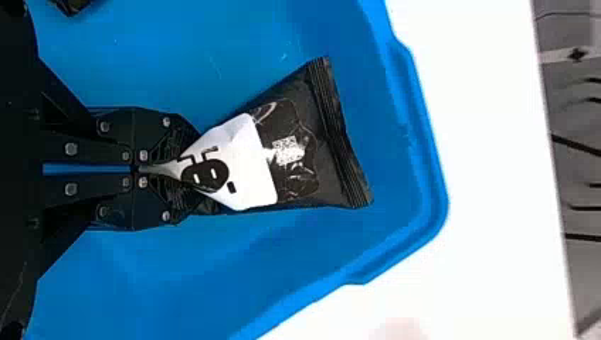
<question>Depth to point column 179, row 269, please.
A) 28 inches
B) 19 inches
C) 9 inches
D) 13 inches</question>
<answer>C</answer>
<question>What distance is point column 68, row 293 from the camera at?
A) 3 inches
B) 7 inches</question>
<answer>B</answer>
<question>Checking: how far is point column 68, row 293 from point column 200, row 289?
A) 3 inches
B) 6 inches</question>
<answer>A</answer>
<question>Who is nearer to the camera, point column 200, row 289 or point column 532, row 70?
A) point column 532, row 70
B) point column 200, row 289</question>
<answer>B</answer>
